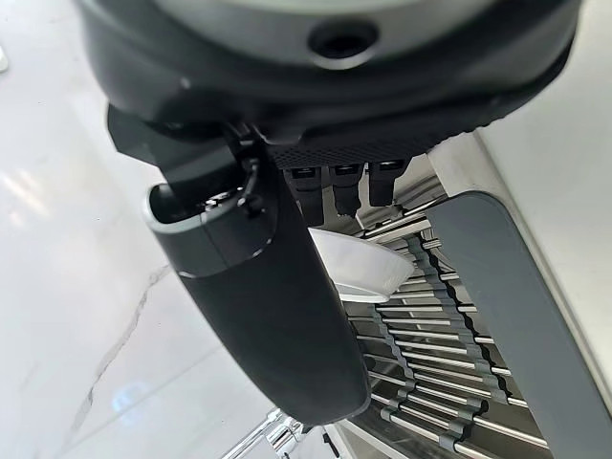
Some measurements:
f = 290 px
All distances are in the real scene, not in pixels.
The straight-line distance between point [143, 444] and point [205, 52] is 51.5 cm.
For point [457, 195] versus point [161, 150], closer to the camera is point [161, 150].
Relative to the camera, point [205, 52] sits at a depth of 3.9 cm.
